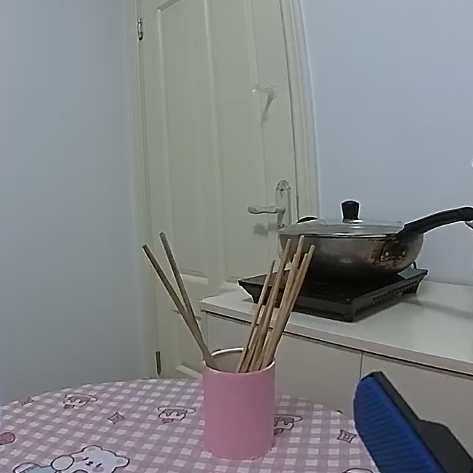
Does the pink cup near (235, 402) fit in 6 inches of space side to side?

Yes.

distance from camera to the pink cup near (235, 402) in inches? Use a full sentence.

The image puts the pink cup near (235, 402) at a depth of 18 inches.

